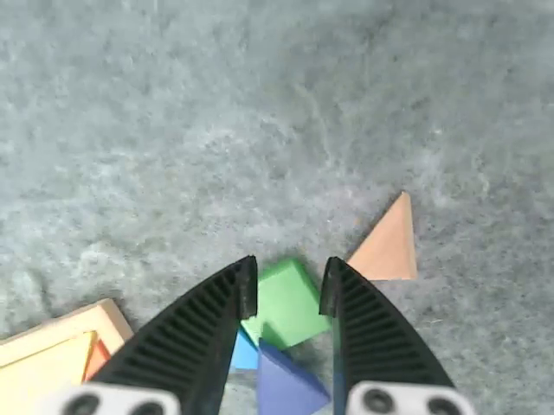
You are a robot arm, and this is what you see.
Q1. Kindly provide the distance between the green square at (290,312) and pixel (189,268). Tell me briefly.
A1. Taking depth into account, the green square at (290,312) and pixel (189,268) are 2.0 inches apart.

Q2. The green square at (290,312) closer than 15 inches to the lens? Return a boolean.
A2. true

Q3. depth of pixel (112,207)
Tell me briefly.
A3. The range from the camera to pixel (112,207) is 6.9 inches.

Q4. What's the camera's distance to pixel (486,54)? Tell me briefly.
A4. Seen from the camera, pixel (486,54) lies at a depth of 5.6 inches.

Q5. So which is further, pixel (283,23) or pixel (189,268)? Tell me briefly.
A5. Between pixel (283,23) and pixel (189,268), the more distant from the lens is pixel (189,268).

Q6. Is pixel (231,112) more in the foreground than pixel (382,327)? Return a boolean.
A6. false

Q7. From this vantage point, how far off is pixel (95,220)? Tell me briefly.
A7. Pixel (95,220) sits 7.0 inches from the camera.

